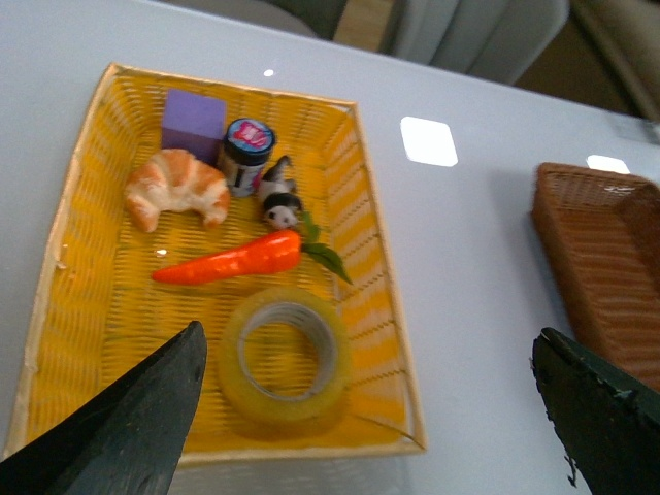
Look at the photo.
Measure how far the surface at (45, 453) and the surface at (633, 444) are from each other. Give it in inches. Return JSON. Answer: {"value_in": 3.8}
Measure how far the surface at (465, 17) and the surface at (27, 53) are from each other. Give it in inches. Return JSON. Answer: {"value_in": 35.4}
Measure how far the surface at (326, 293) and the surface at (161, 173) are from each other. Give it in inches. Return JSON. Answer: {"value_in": 7.8}
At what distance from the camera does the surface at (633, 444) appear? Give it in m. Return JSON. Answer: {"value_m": 0.071}
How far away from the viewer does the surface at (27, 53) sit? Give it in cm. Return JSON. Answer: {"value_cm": 48.0}
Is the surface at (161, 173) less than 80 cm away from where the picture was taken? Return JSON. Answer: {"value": true}
